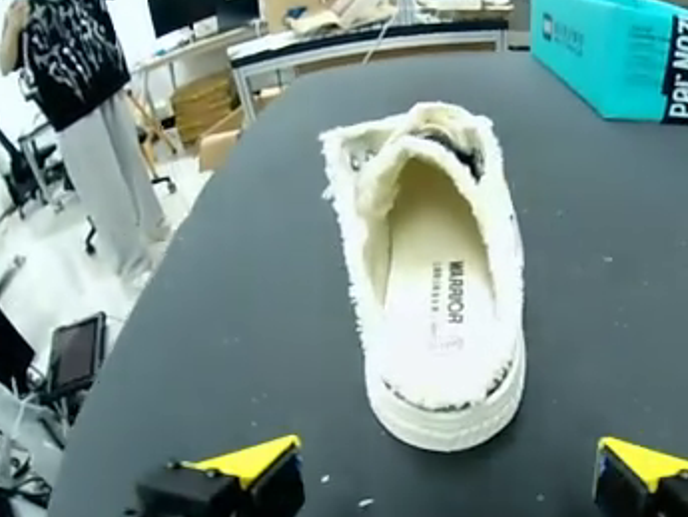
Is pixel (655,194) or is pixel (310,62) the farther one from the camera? pixel (310,62)
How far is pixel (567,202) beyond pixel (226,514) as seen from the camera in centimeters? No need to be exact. 23 centimetres
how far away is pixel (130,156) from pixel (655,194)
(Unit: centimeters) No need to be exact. 191 centimetres
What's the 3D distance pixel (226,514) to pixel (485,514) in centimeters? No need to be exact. 13 centimetres
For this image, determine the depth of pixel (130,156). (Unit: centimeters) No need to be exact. 168 centimetres
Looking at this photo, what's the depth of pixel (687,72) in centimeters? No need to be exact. 34 centimetres
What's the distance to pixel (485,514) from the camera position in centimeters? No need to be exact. 15 centimetres
